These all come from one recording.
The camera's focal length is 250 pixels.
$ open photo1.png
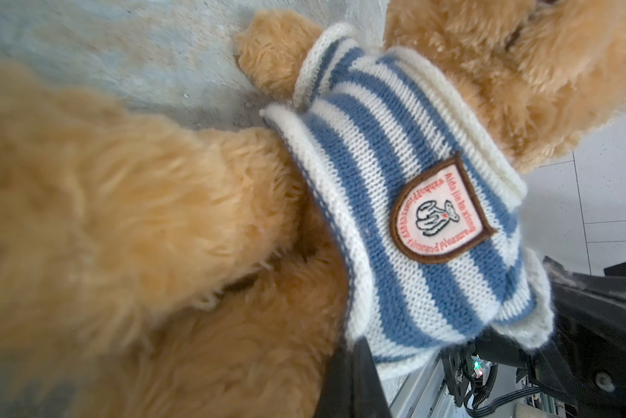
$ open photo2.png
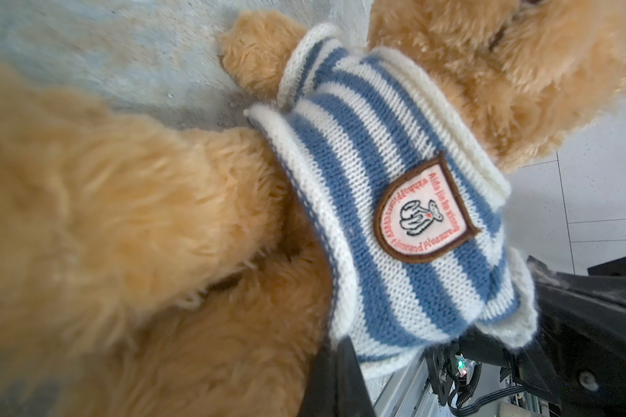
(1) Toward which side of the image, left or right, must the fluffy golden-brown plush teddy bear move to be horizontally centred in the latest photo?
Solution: Right
